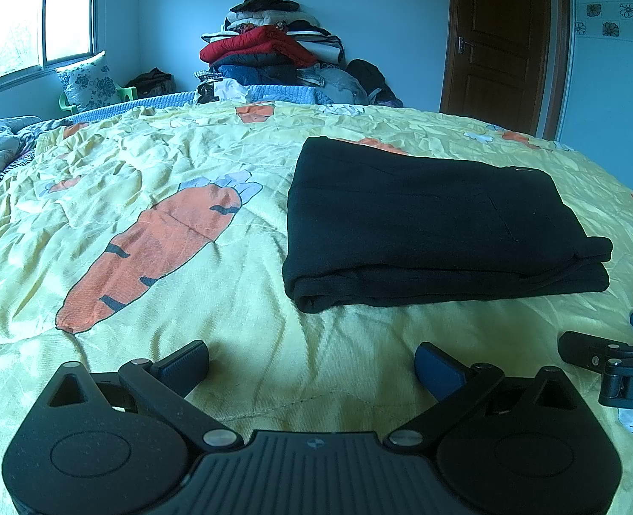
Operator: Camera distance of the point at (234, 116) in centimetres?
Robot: Approximately 57.1 centimeters
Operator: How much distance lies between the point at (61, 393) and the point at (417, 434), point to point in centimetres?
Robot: Approximately 9.7 centimeters
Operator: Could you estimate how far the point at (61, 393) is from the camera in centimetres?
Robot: Approximately 6.4 centimeters
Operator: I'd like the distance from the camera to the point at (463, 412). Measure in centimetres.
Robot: Approximately 6.6 centimeters
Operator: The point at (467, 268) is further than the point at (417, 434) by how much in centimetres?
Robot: Approximately 10.7 centimeters
